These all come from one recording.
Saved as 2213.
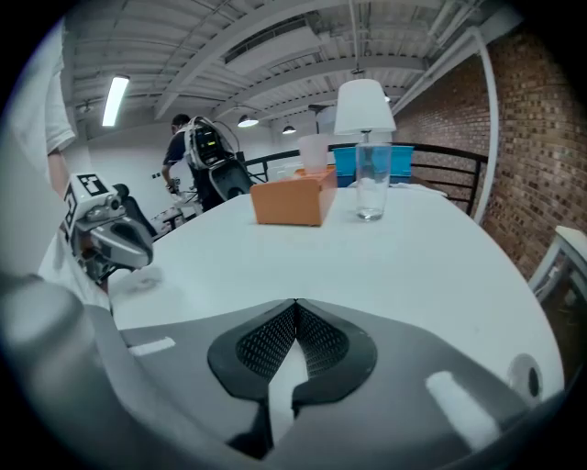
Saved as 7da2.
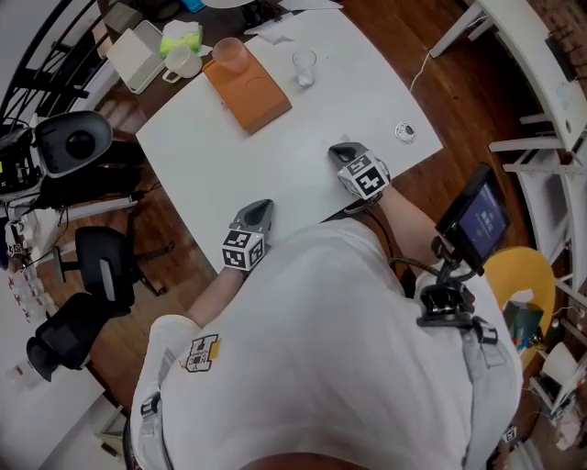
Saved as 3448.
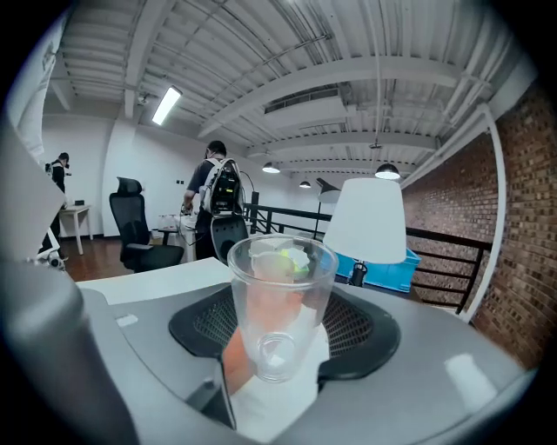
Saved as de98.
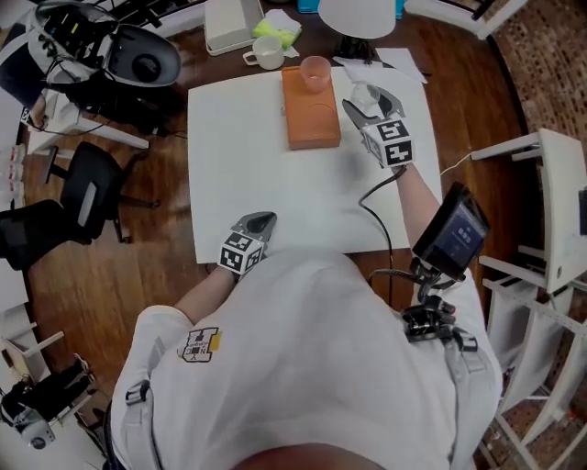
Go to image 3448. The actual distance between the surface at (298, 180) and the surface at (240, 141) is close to 2650 millimeters.
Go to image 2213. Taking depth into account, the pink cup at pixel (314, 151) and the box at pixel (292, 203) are 167 millimeters apart.
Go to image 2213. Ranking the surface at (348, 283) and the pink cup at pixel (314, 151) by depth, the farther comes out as the pink cup at pixel (314, 151).
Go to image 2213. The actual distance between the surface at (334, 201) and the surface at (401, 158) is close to 524 millimeters.
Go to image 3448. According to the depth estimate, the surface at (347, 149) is 3419 millimeters from the camera.
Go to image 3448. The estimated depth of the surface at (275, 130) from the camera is 3072 millimeters.
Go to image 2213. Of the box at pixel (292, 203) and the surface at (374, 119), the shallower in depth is the box at pixel (292, 203).
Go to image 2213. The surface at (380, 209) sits 219 millimeters from the camera.
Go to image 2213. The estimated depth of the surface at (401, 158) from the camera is 523 millimeters.
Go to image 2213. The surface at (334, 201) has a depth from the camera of 350 millimeters.
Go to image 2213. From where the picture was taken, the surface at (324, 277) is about 146 millimeters away.
